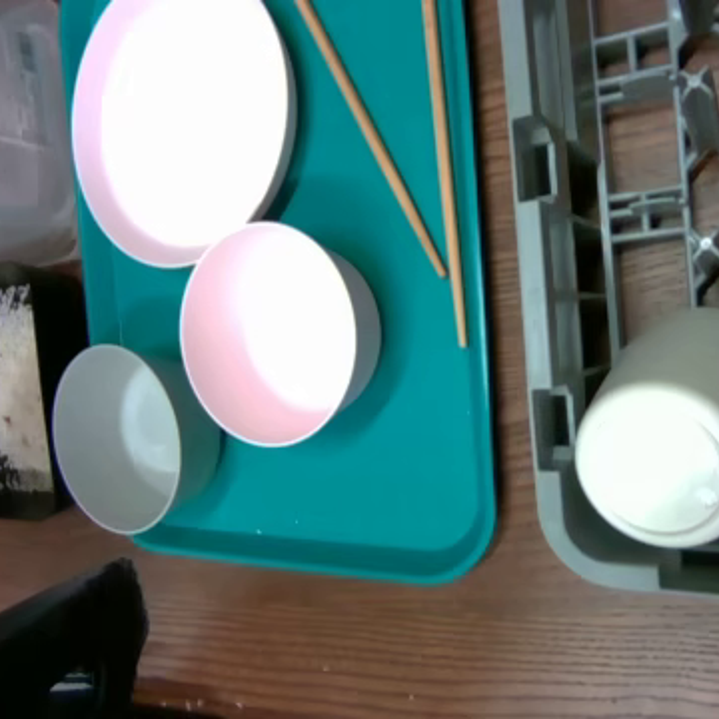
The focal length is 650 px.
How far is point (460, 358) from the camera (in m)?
0.35
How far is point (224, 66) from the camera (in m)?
0.40
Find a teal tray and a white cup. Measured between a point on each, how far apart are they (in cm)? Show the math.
Teal tray: at (362, 502), depth ≈ 38.4 cm
White cup: at (136, 432), depth ≈ 45.8 cm
Offset across the image ≈ 17.3 cm
Depth offset = 45.8 − 38.4 = 7.4 cm
Distance = √(offset across the image² + depth offset²) = √(17.3² + 7.4²) = 18.8 cm
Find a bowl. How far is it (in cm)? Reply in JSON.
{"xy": [282, 328], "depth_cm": 38.9}
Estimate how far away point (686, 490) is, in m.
0.20
